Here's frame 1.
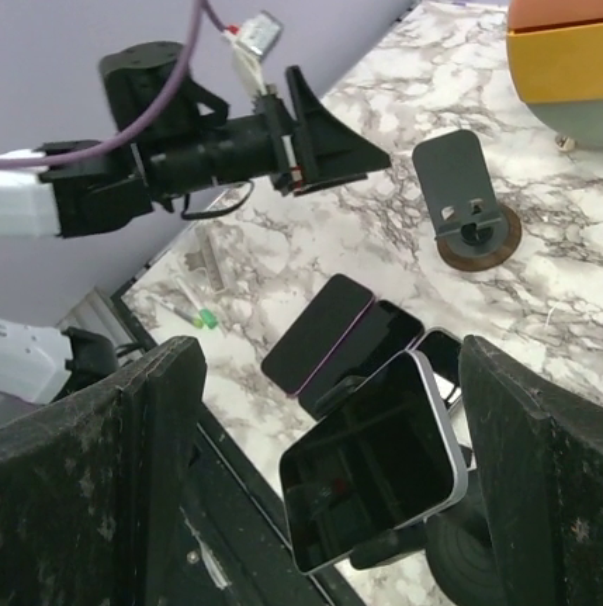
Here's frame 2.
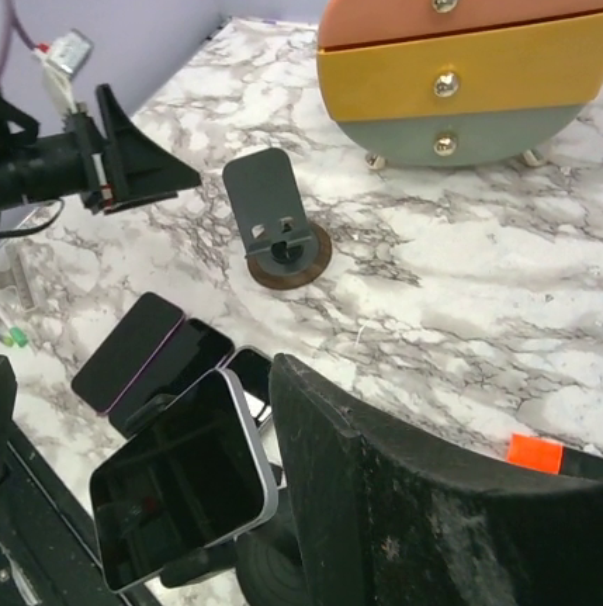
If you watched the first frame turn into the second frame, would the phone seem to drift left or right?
left
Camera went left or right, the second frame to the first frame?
left
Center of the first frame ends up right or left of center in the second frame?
left
